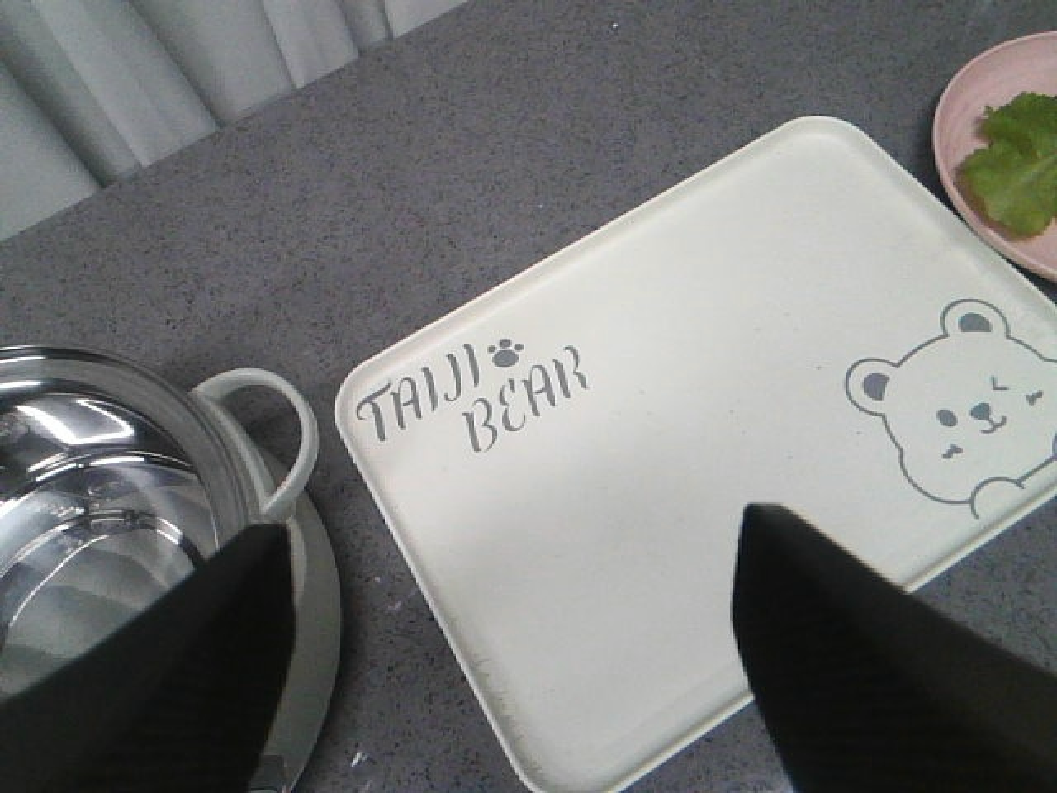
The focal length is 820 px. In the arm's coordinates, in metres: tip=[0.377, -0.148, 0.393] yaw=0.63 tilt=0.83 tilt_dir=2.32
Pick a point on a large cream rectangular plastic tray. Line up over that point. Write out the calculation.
Large cream rectangular plastic tray: pixel (564, 491)
Going straight down, the gripper lands at: (573, 693)
Gap right in the picture: about -0.001 m
Gap up in the picture: about 0.104 m
Picture right, in the arm's axes = (cos(yaw), sin(yaw)) = (cos(0.63), sin(0.63)) = (0.808, 0.589)
Picture up, in the arm's axes = (-sin(yaw), cos(yaw)) = (-0.589, 0.808)
Move = gap right * picture right + gap up * picture up = -0.001 * (0.808, 0.589) + 0.104 * (-0.589, 0.808) = (-0.062, 0.083) m
Target = tip + move = (0.377, -0.148) + (-0.062, 0.083) = (0.315, -0.065) m
Length of the move = sqrt((-0.062)^2 + 0.083^2) = 0.104 m
Already lined up (within 0.02 m)? 0.104 >= 0.02, so no
